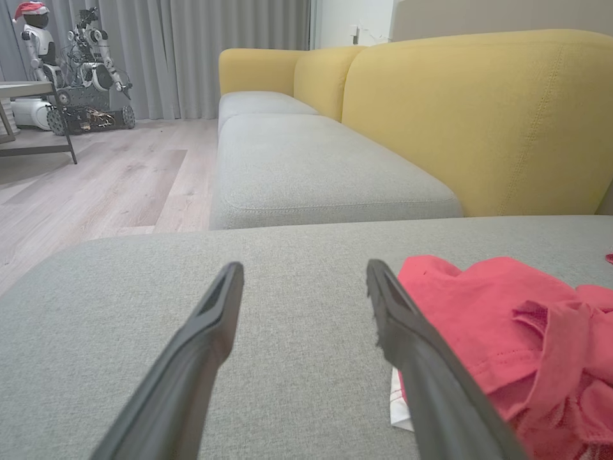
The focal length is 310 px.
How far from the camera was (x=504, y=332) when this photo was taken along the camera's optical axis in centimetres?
18.8

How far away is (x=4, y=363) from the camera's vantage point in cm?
23.6

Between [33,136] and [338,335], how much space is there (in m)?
3.328

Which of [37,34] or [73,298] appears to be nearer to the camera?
[73,298]

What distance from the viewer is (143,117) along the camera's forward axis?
10.949 ft

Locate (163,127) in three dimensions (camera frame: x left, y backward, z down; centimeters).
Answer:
(136.4, -298.7, -98.0)

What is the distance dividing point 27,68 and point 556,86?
398.6cm

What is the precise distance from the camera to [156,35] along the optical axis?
3059 millimetres

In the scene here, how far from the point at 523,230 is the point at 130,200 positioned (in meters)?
1.508

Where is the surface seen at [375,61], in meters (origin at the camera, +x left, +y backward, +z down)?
(-0.273, -1.253, -0.667)

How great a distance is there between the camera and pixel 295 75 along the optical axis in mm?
2593

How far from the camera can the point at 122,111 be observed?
9.295ft

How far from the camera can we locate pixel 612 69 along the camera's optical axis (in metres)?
0.569

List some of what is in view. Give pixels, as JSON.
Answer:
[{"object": "garment", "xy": [539, 333]}]

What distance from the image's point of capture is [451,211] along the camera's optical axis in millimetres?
708

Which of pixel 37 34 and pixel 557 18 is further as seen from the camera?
pixel 37 34

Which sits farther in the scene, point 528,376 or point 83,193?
point 83,193

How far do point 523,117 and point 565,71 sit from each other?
0.097m
